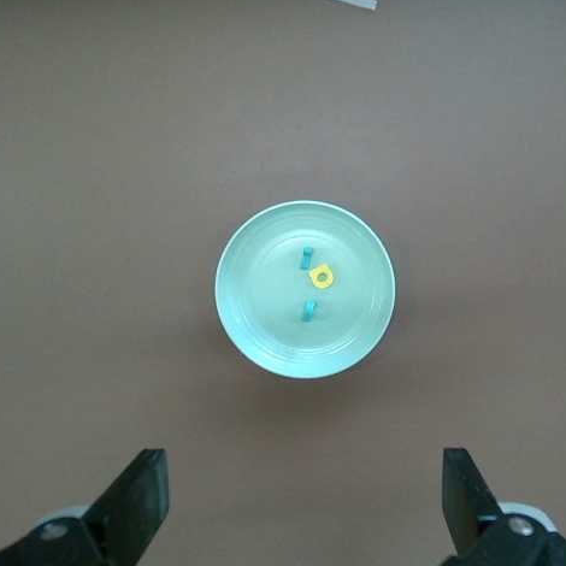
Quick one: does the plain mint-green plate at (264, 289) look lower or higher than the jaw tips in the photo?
higher
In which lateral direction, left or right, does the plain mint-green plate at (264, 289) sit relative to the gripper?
left
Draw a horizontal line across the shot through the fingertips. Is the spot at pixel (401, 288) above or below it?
above
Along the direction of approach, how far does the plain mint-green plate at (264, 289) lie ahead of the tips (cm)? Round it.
37
